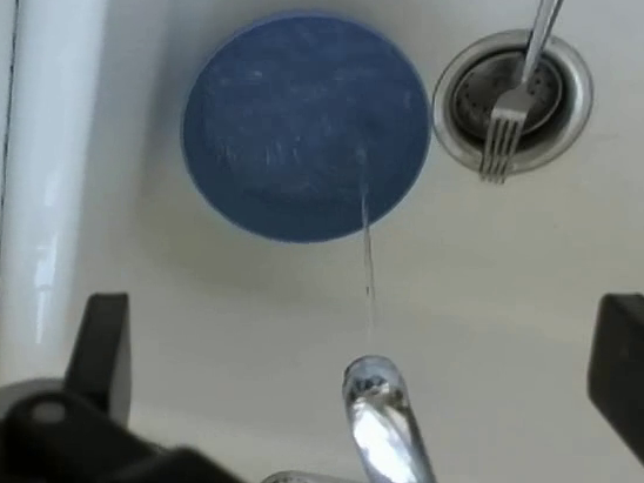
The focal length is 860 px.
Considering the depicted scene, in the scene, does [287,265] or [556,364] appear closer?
[287,265]

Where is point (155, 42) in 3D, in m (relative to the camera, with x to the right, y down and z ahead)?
(-0.113, -0.134, 0.571)

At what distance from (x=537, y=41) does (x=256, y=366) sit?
12.10 inches

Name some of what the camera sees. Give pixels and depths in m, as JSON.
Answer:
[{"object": "fork", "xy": [532, 51], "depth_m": 0.641}, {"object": "spout", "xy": [394, 443], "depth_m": 0.389}, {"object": "blue bowl", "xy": [306, 128], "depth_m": 0.595}]

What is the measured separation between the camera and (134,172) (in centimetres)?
60.9

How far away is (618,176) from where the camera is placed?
69.2cm

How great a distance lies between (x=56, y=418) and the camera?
110 millimetres

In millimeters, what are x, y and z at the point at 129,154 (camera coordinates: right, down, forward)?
(-134, -61, 588)

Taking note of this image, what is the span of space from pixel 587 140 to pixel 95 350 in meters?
0.603

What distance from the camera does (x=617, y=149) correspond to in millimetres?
682

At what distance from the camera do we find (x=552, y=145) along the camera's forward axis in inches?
26.80

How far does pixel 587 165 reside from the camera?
689mm

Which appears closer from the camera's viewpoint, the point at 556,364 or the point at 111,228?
the point at 111,228

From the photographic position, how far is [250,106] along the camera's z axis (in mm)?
586

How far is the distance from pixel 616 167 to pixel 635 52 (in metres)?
0.089

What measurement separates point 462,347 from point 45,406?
0.643 m

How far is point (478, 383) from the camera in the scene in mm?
730

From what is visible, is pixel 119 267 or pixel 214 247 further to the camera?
pixel 214 247
